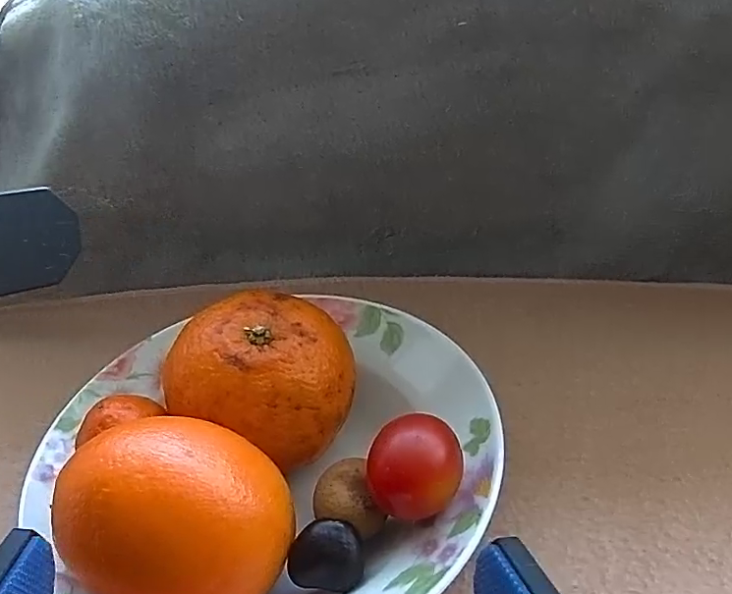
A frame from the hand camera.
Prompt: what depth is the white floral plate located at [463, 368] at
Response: The white floral plate located at [463, 368] sits about 227mm away.

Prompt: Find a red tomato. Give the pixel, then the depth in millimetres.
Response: [416, 466], 175mm

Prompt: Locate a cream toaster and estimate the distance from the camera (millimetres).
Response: I don't see any cream toaster in this image.

